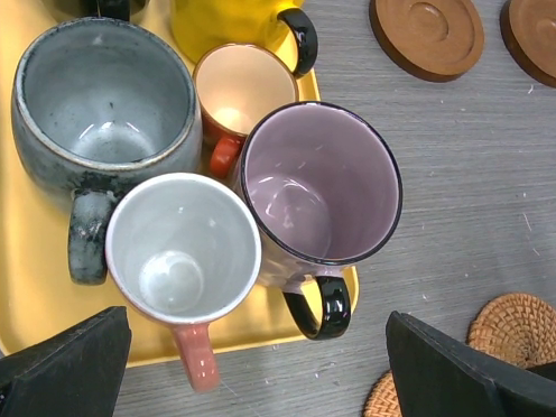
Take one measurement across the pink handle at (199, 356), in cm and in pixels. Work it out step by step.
True size ≈ 1.5 cm
Edges: (181, 361), (213, 354)
Size in pixels = √((213 − 181)² + (361 − 354)²) = 33 px
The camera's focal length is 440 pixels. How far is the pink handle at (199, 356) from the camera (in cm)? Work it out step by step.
Depth = focal length × true size ÷ size in pixels = 440 × 1.5 ÷ 33 = 20.0 cm
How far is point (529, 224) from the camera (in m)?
0.37
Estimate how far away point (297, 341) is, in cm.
29.2
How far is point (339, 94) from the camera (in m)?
0.35
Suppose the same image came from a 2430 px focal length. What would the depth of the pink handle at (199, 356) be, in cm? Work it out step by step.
Depth = focal length × true size ÷ size in pixels = 2430 × 1.5 ÷ 33 = 110.5 cm
